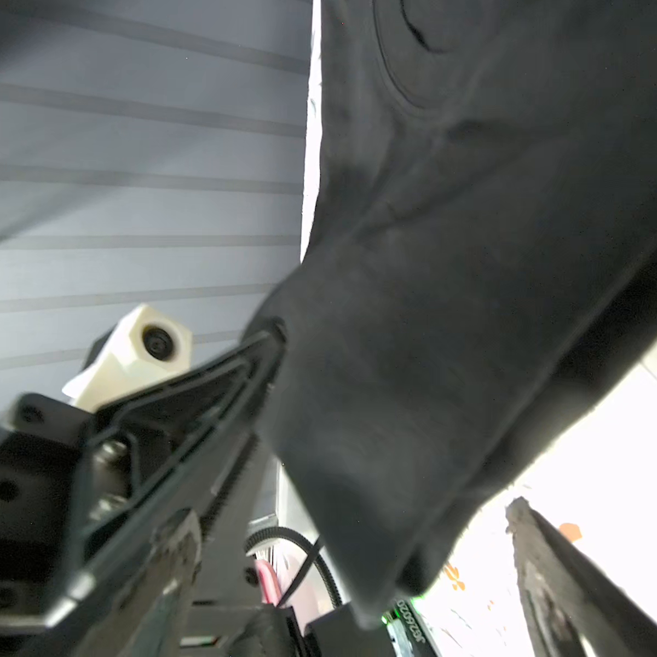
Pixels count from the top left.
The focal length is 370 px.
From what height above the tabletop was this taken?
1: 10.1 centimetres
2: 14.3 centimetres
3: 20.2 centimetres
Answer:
2
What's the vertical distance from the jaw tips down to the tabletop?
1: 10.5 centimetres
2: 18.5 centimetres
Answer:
1
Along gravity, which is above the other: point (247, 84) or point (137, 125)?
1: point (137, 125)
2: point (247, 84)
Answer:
1
